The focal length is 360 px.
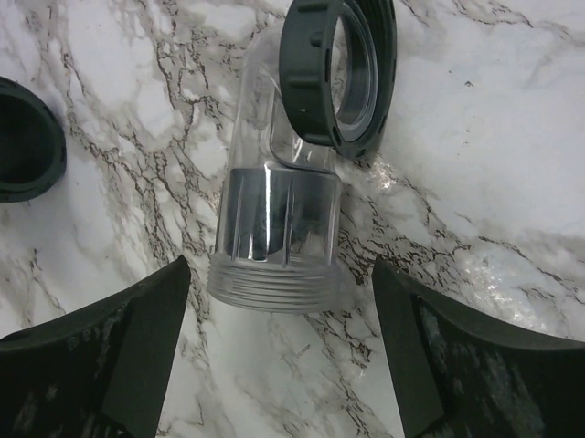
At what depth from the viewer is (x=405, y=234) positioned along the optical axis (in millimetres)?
168

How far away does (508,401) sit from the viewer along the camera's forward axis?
0.058 m

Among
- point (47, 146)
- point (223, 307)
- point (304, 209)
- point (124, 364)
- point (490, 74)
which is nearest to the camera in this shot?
point (124, 364)

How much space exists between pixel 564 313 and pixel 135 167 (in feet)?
0.750

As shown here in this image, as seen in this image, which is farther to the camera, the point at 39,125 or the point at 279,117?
the point at 39,125

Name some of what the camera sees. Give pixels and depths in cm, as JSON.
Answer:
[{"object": "bench", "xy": [512, 136], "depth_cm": 15.3}]

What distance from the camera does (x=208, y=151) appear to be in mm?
196

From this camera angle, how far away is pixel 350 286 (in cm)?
17.7

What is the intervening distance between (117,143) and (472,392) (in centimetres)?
21.8

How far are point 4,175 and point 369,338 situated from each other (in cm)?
23.2

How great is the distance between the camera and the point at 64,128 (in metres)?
0.226

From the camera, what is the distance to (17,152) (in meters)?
0.220

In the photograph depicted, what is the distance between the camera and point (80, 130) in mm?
222

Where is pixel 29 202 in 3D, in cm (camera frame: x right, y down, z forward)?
(-17.8, -1.3, 23.8)

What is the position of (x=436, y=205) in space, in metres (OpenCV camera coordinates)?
(0.065, -0.007, 0.163)

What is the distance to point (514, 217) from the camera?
0.154 meters

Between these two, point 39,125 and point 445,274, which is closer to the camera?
point 445,274

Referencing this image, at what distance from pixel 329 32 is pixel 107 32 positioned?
0.171 meters
